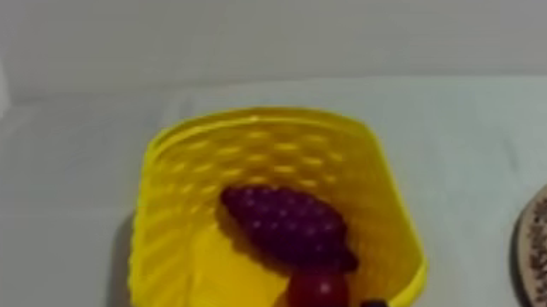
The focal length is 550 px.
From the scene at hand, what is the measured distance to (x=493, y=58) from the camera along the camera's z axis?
71.1 cm

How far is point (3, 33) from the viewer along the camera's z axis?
66.8 centimetres

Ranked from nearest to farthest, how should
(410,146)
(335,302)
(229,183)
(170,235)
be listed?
(335,302)
(170,235)
(229,183)
(410,146)

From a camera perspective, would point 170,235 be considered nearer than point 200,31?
Yes

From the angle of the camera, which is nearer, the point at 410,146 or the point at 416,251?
the point at 416,251

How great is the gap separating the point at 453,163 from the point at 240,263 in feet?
0.855

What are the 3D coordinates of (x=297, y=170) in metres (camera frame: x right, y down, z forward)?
(0.022, 0.015, 0.494)

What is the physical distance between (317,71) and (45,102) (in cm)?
37.8

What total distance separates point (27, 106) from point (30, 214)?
226 mm

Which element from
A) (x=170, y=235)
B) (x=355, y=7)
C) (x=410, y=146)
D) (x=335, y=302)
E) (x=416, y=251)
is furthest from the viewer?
(x=355, y=7)

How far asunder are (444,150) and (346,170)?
0.181 meters

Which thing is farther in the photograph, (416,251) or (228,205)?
(228,205)

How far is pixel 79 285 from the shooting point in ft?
1.538

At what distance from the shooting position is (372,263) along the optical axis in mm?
423

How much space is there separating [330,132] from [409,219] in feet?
0.420

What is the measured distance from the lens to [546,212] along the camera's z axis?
494 mm

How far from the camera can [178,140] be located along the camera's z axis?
1.493ft

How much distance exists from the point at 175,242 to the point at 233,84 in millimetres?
315

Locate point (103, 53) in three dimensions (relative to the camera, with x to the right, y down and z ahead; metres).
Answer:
(-0.227, -0.133, 0.694)

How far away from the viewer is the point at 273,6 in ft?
2.187

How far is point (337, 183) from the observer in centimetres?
48.0

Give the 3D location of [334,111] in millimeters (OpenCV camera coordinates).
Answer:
(74, -52, 663)

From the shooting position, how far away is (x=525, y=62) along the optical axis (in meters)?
0.713
